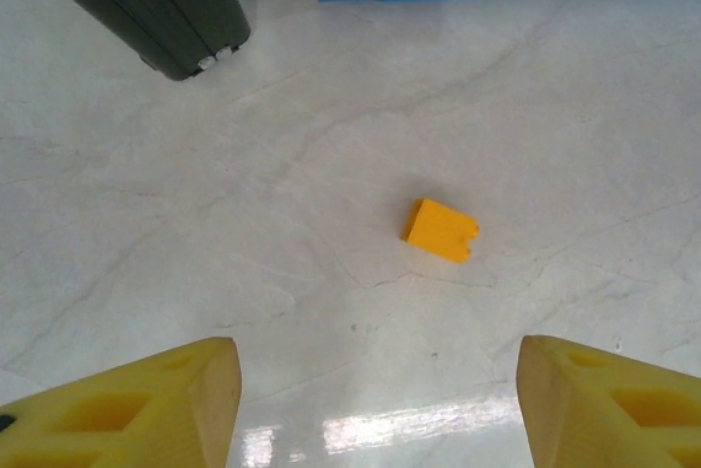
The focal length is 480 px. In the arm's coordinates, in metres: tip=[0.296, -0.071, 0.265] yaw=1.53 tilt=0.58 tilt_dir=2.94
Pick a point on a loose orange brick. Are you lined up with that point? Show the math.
Loose orange brick: pixel (442, 229)
Going straight down, the gripper lands at: (338, 270)
Error right in the picture ≈ 0.067 m
Error up in the picture ≈ 0.028 m
Picture right, in the arm's axes = (cos(yaw), sin(yaw)) = (cos(1.53), sin(1.53)) = (0.041, 0.999)
Picture up, in the arm's axes = (-sin(yaw), cos(yaw)) = (-0.999, 0.041)
Move = error right * picture right + error up * picture up = 0.067 * (0.041, 0.999) + 0.028 * (-0.999, 0.041) = (-0.025, 0.068) m
Target = tip + move = (0.296, -0.071) + (-0.025, 0.068) = (0.271, -0.003) m
Length of the move = sqrt((-0.025)^2 + 0.068^2) = 0.072 m
Lined up (within 0.02 m)? 0.072 >= 0.02, so no
